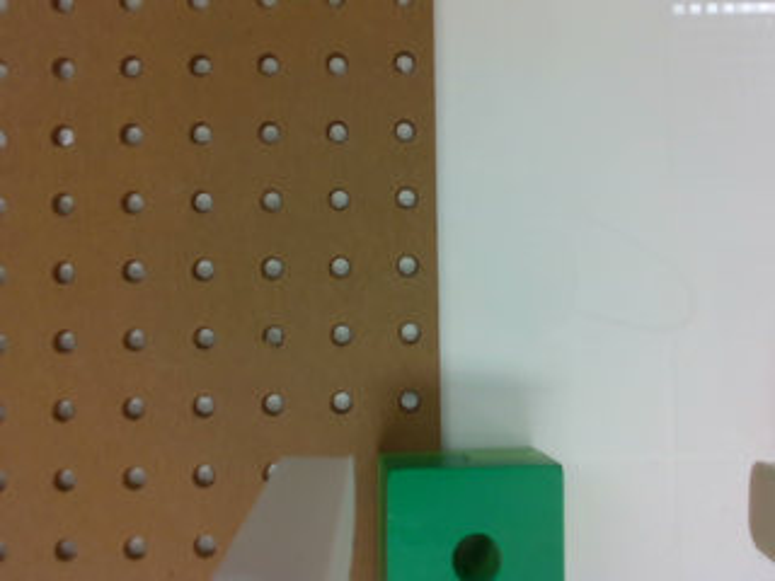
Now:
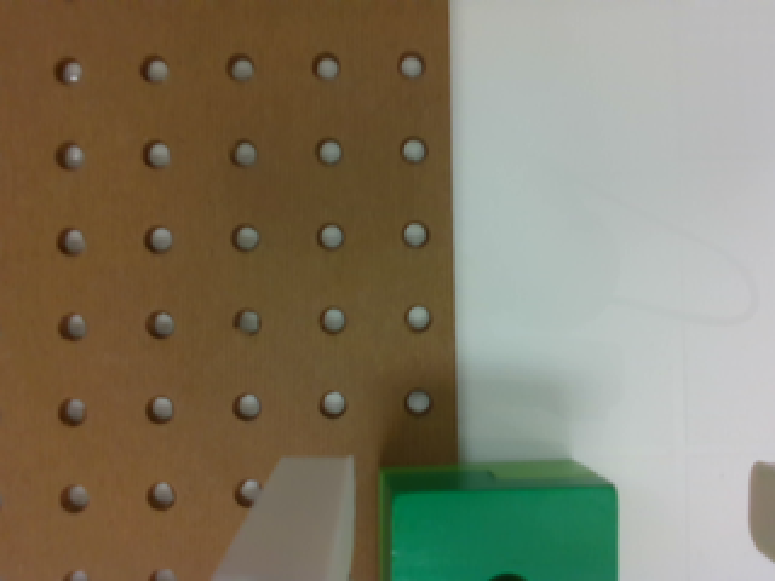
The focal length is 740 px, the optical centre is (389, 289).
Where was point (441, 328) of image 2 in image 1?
[428, 341]
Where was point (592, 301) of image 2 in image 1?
[549, 319]
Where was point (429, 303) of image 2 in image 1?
[419, 321]
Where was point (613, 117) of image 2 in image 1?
[566, 172]
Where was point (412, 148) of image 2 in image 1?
[405, 196]
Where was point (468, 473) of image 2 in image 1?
[448, 456]
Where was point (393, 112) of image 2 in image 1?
[390, 168]
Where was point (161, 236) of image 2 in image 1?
[204, 266]
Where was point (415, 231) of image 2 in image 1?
[407, 262]
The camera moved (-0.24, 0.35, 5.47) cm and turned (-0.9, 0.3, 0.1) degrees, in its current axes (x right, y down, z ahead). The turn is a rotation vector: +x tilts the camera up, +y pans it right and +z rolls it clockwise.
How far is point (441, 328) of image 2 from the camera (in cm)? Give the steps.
Same point in image 1: (428, 341)
Lens distortion: small
With the camera's turn undone = (428, 341) rotated by (0.9, -0.3, -0.1) degrees = (424, 329)
Disparity in x = 424 − 441 = -17 px
Pixels from centre = 424 − 389 = 35 px
Depth = (focal length × move right − pixels from centre × move ahead) / disparity = (740 × (-0.24) − 35 × 5.47) / (-17) = (-177.6 − 191.45) / (-17) = -369.05 / (-17) = 21.7 cm
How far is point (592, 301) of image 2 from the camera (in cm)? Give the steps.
Same point in image 1: (549, 319)
Lens distortion: small
With the camera's turn undone = (549, 319) rotated by (0.9, -0.3, -0.1) degrees = (545, 307)
Disparity in x = 545 − 592 = -47 px
Pixels from centre = 545 − 389 = 156 px
Depth = (focal length × move right − pixels from centre × move ahead) / disparity = (740 × (-0.24) − 156 × 5.47) / (-47) = (-177.6 − 853.32) / (-47) = -1030.92 / (-47) = 21.9 cm
